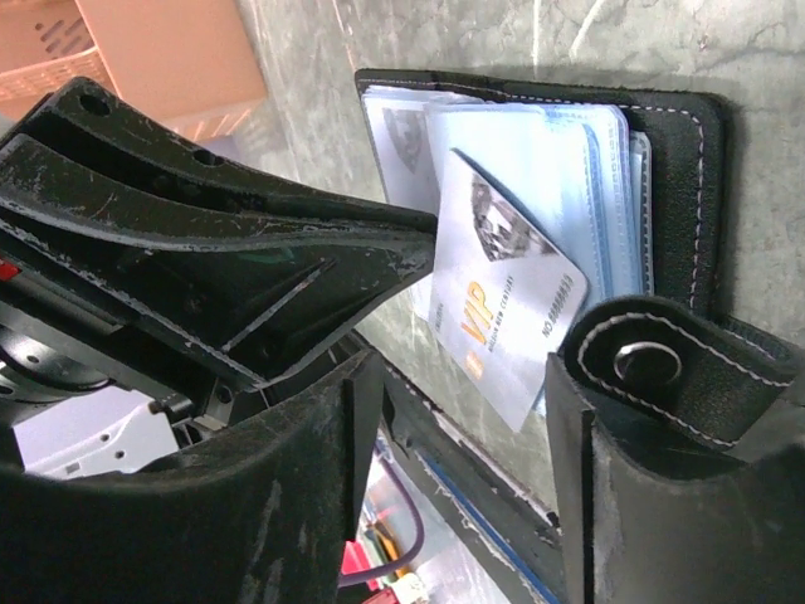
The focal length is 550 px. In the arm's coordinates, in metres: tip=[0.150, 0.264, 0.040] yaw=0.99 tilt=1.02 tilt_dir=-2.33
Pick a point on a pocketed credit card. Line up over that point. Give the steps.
Pocketed credit card: pixel (508, 283)
Spot straight below the gripper: (521, 341)
Offset right in the picture ≈ -0.007 m
Offset up in the picture ≈ 0.017 m
Picture right, in the arm's axes = (cos(yaw), sin(yaw)) = (cos(0.99), sin(0.99)) = (0.549, 0.836)
Picture up, in the arm's axes = (-sin(yaw), cos(yaw)) = (-0.836, 0.549)
Move = offset right × picture right + offset up × picture up = -0.007 × (0.549, 0.836) + 0.017 × (-0.836, 0.549) = (-0.018, 0.003) m
Target = tip + move = (0.150, 0.264) + (-0.018, 0.003) = (0.132, 0.267) m
Length of the move = √((-0.018)² + 0.003²) = 0.018 m
Lined up already (within 0.02 m)? 0.018 < 0.02, so yes
